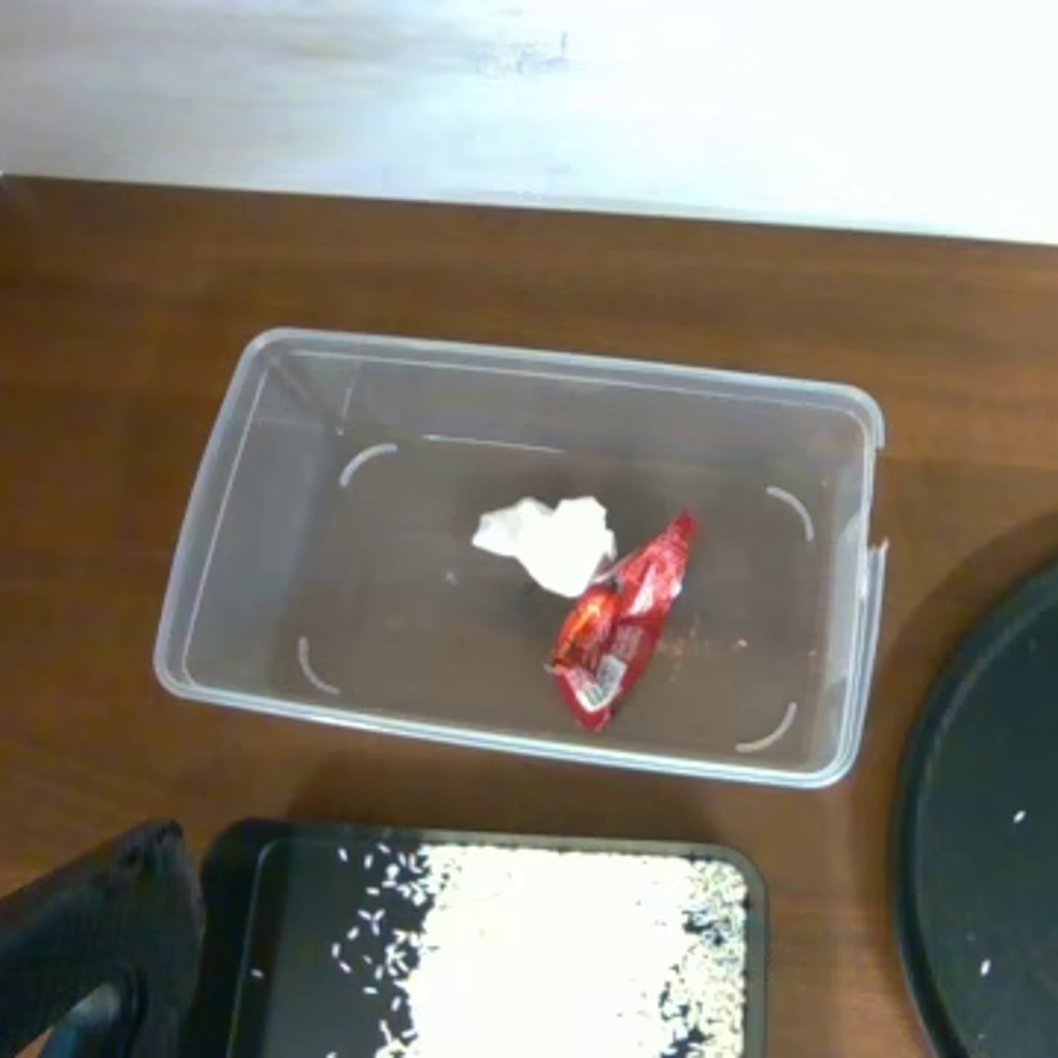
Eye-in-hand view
> I need to know whether the red wrapper is too wide for fingers that open to 23 millimeters. Is it?
Yes
> Would a 20 millimeters gap between the fingers be wide enough for the white tissue scrap?
No
> Looking through the camera, how would the red wrapper at x=615, y=621 have to move, left/right, up/down and forward/back, to end up at the white tissue scrap at x=556, y=539? Use millimetres. Positive means right and down and forward.
(-31, -42, 5)
